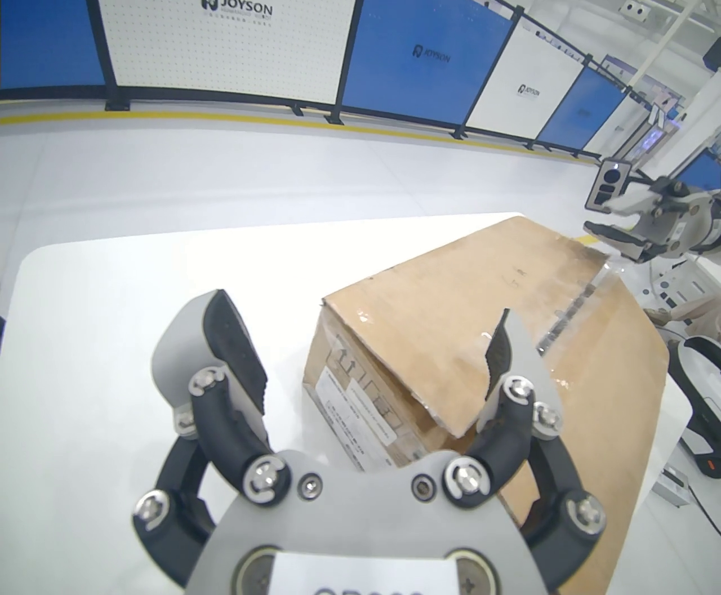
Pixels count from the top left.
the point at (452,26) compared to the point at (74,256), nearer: the point at (74,256)
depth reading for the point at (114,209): 111.8 centimeters
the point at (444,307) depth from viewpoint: 21.0 centimeters
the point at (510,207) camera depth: 229.2 centimeters
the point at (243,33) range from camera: 158.0 centimeters
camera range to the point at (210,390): 7.1 centimeters
